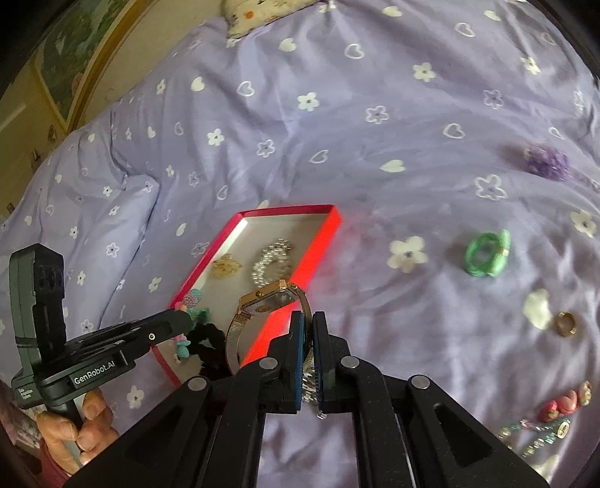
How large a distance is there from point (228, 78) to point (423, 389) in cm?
57.5

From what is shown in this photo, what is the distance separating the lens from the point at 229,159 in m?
0.483

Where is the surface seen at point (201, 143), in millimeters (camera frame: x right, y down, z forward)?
(-260, -286, 488)

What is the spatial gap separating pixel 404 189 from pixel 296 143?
26.6 cm

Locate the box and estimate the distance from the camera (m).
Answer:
(319, 243), 0.261 m

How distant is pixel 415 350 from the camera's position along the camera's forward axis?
6.23 inches

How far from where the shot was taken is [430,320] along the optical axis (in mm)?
167

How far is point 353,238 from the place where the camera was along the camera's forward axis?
0.878 ft

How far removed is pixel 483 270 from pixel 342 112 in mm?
381

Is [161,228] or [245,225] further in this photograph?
[161,228]

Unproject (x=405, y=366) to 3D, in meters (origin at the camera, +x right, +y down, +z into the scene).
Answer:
(0.079, 0.085, 0.154)

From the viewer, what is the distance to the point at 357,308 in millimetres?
210

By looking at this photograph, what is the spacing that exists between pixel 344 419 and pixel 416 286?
0.428 feet

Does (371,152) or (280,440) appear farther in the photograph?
(371,152)

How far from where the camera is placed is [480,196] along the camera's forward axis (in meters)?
0.205

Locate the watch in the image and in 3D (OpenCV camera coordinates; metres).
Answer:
(269, 301), at (-0.021, 0.026, 0.132)

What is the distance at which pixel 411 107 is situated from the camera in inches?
12.83

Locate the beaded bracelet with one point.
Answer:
[194,301]

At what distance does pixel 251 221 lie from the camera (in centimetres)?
40.9
